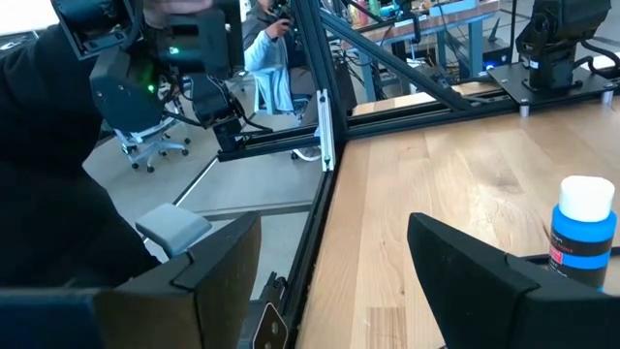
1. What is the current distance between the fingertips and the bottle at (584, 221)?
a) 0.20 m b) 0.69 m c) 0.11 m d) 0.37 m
a
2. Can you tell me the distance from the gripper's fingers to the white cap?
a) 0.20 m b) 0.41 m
a
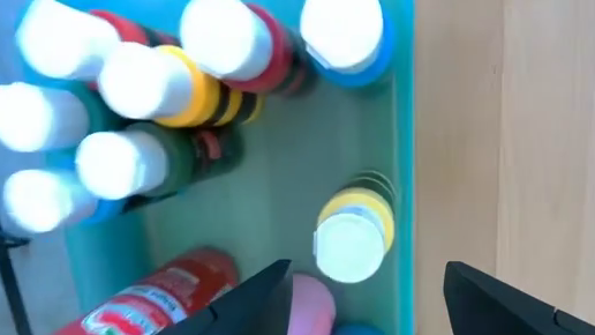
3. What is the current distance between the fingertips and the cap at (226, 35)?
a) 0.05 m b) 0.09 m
b
